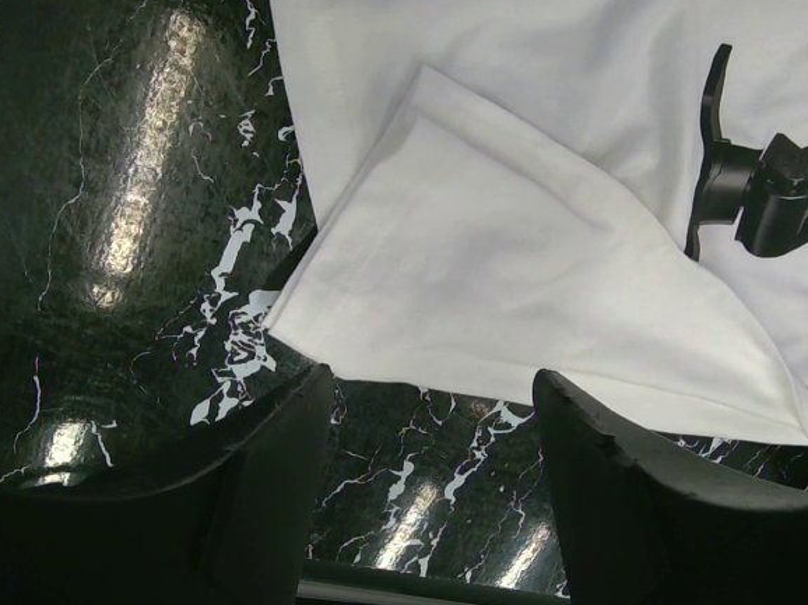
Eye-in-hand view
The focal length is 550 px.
Is the white cloth at (597, 55) still farther away than 10 inches along the line the tool tip is pointing? (yes/no) No.
Is the gripper's aim off the white cloth at (597, 55) by no more than 1.6 inches? (yes/no) No.
